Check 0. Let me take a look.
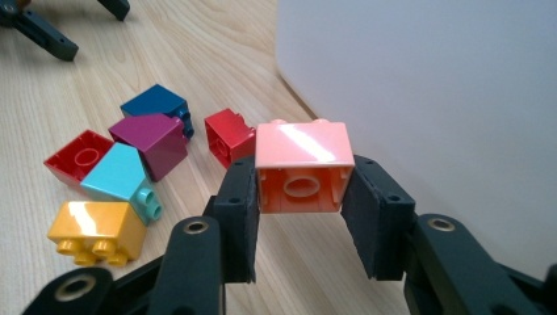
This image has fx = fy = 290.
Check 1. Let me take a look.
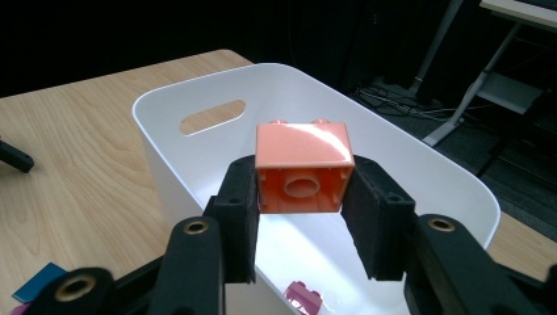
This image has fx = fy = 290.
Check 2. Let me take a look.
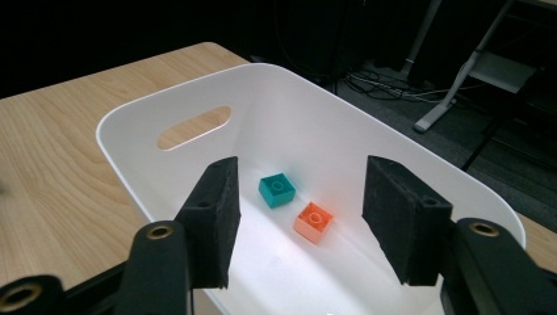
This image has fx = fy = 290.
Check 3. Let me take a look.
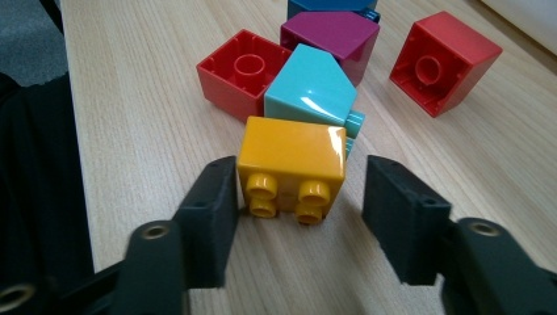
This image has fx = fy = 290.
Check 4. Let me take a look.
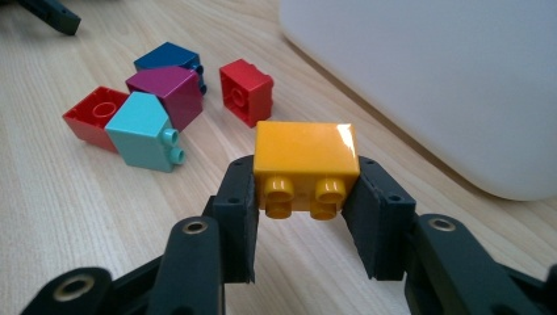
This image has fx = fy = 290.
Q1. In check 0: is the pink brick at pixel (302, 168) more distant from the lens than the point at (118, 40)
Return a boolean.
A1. false

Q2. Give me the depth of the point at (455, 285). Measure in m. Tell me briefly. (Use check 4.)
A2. The depth of the point at (455, 285) is 0.050 meters.

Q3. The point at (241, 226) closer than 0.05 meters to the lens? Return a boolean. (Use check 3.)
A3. false

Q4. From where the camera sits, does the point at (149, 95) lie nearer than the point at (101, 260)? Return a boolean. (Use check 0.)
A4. false

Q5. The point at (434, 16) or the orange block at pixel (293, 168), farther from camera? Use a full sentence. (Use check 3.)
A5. Comparing the point at (434, 16) with the orange block at pixel (293, 168), the object at greater depth is the point at (434, 16).

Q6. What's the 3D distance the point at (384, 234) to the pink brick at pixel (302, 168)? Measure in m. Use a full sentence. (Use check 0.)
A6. Going straight from the point at (384, 234) to the pink brick at pixel (302, 168) covers 0.032 meters.

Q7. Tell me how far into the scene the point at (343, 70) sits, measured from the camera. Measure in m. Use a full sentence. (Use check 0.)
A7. The distance between the lens and the point at (343, 70) is 0.170 meters.

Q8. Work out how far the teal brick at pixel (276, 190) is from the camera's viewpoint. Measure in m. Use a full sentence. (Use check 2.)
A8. The depth of the teal brick at pixel (276, 190) is 0.323 meters.

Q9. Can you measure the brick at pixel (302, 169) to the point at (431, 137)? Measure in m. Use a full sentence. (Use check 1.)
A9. The direct distance between the brick at pixel (302, 169) and the point at (431, 137) works out to 1.821 meters.

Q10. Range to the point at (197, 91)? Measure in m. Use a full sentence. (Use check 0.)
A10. The distance from the camera to the point at (197, 91) is 0.245 meters.

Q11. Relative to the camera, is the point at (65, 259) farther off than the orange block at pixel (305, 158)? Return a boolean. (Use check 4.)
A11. true

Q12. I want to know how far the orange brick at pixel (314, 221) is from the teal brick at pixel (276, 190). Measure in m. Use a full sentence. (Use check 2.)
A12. The teal brick at pixel (276, 190) lies at a distance from the orange brick at pixel (314, 221) of about 0.054 meters.

